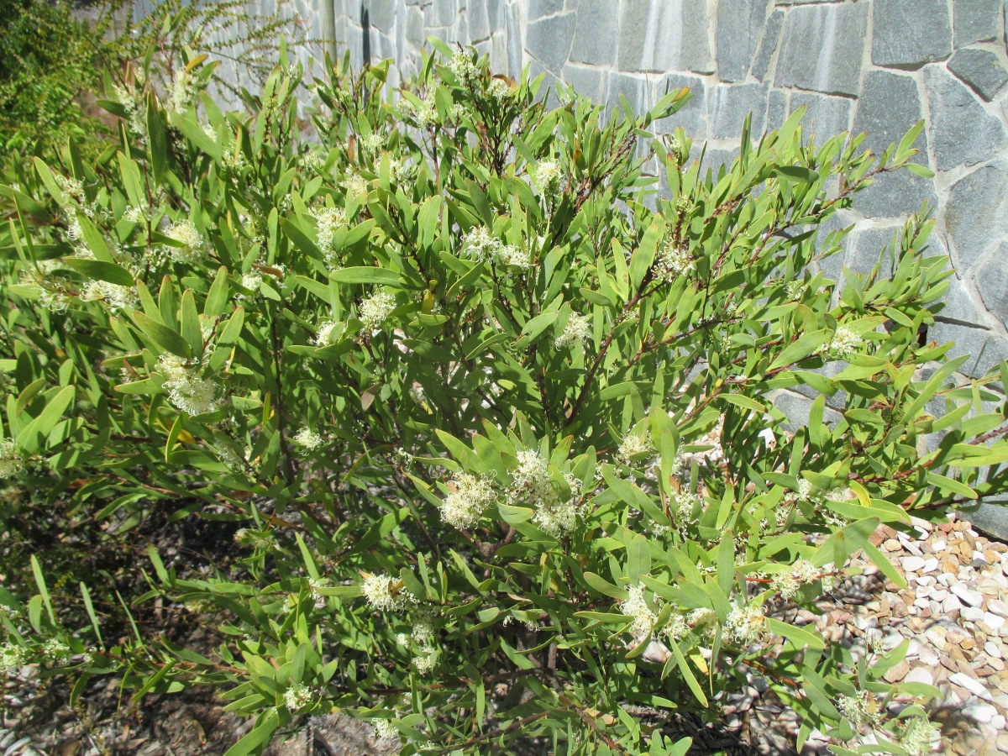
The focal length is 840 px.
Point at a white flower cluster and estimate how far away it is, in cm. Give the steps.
Pixel: (544, 494)
Opposite edges: (517, 454), (570, 530)
Apparent size = √((570 − 517)² + (530 − 454)²) = 93 px
Real size ≈ 8.3 cm
Depth = focal length × real size / apparent size = 840 × 8.3 / 93 = 75.0 cm
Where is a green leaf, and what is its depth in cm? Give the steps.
Pixel: (156, 139)
Opposite edges: (151, 91), (160, 183)
Apparent size = √((160 − 151)² + (183 − 91)²) = 92 px
Real size ≈ 9.5 cm
Depth = focal length × real size / apparent size = 840 × 9.5 / 92 = 86.7 cm
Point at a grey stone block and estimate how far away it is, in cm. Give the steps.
Pixel: (888, 110)
Opposite edges: (883, 151), (889, 71)
Apparent size = √((889 − 883)² + (151 − 71)²) = 80 px
Real size ≈ 15.0 cm
Depth = focal length × real size / apparent size = 840 × 15.0 / 80 = 157.5 cm
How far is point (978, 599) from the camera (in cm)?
148.2
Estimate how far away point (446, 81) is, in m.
1.037
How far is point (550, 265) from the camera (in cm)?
88.4
